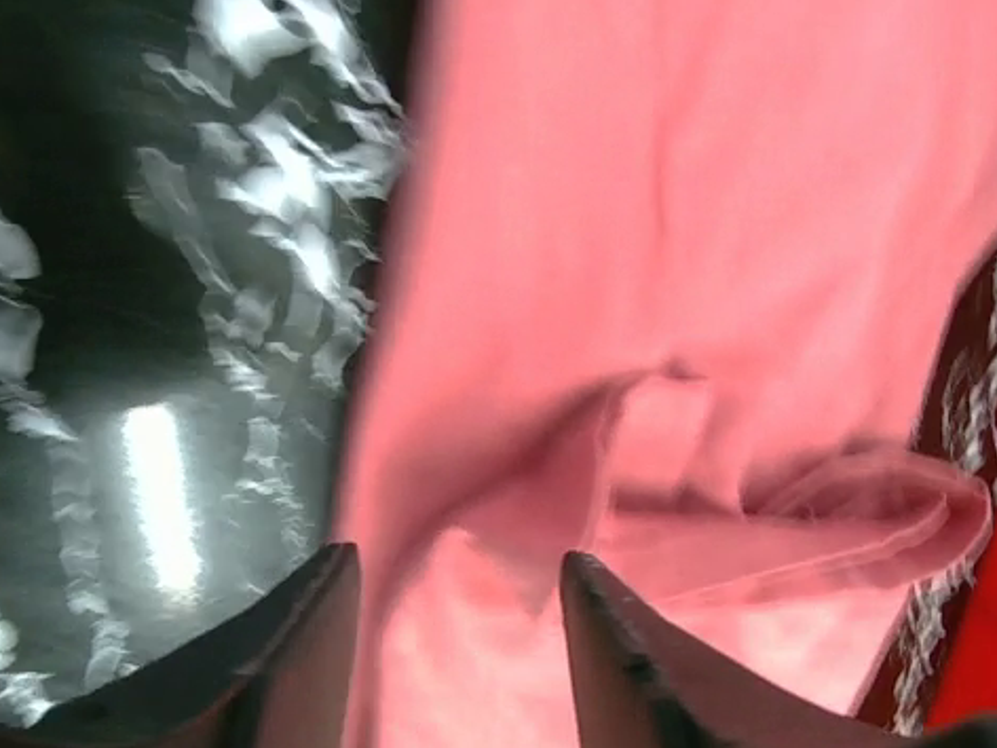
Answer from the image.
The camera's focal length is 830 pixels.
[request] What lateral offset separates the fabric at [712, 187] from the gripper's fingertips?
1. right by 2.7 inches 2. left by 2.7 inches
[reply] 1
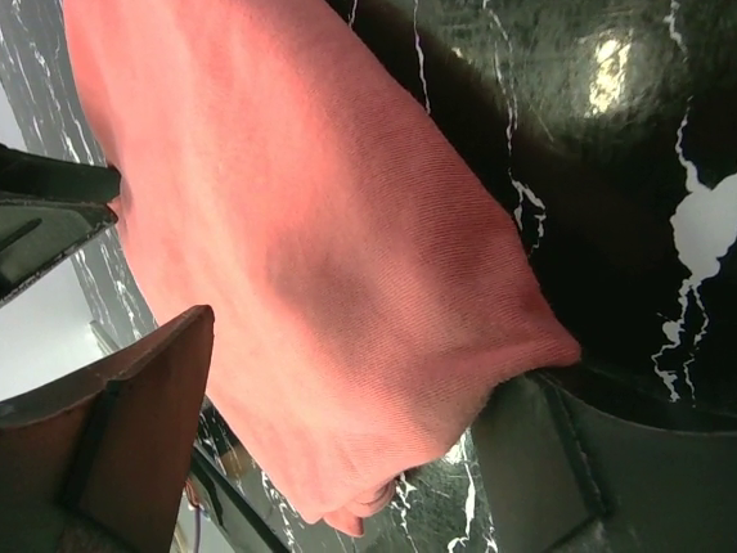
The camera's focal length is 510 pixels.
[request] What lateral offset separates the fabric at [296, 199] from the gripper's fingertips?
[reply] left by 0.4 inches
